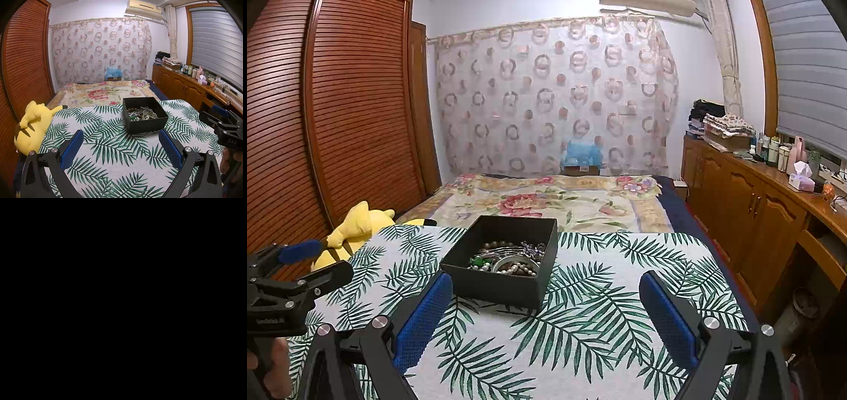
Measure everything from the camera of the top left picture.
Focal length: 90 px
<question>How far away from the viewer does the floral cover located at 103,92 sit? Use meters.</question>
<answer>1.164 m</answer>
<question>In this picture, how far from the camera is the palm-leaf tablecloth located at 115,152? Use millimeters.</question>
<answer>225 mm</answer>
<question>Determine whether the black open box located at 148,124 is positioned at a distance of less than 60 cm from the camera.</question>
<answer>yes</answer>
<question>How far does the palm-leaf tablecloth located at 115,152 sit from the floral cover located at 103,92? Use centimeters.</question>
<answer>99.8 cm</answer>
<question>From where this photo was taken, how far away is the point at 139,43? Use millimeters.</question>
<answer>1779 mm</answer>
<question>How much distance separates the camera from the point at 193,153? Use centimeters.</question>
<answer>5.4 cm</answer>
